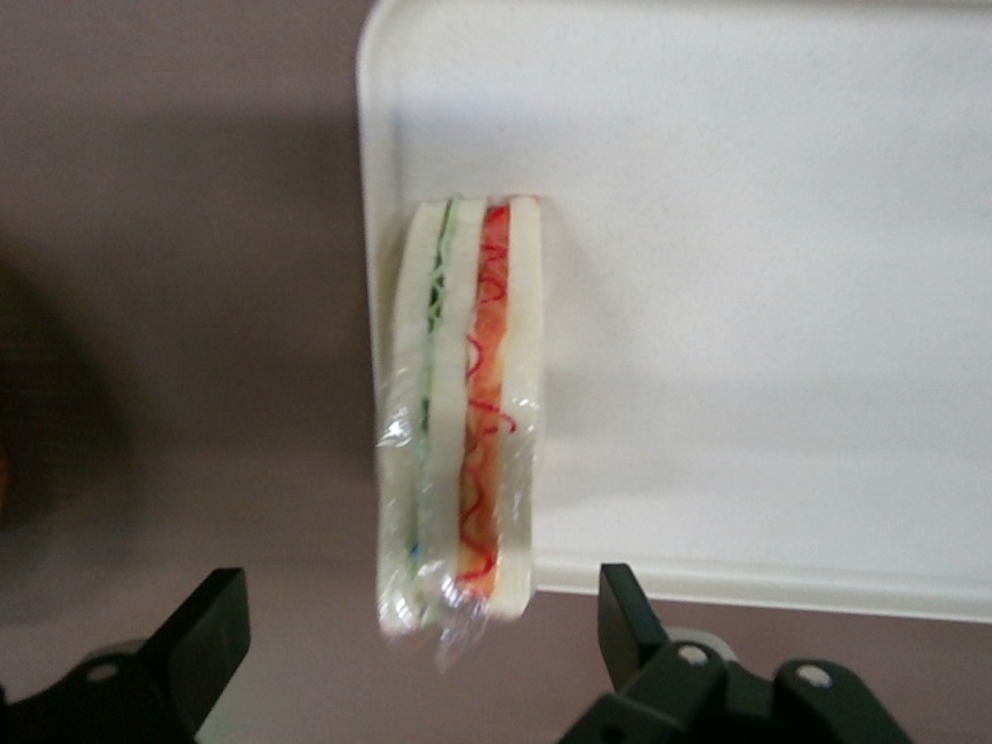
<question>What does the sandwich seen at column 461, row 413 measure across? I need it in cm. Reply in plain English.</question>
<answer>The breadth of the sandwich seen at column 461, row 413 is about 5.1cm.</answer>
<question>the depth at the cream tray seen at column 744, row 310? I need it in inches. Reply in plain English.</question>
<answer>The depth of the cream tray seen at column 744, row 310 is 9.5in.</answer>
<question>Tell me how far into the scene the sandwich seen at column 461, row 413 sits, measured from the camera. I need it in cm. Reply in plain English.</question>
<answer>The camera sees the sandwich seen at column 461, row 413 at a depth of 18.1cm.</answer>
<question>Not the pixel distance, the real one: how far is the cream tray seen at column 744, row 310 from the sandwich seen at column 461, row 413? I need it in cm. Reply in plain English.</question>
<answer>The distance separating the cream tray seen at column 744, row 310 and the sandwich seen at column 461, row 413 is roughly 13.1cm.</answer>
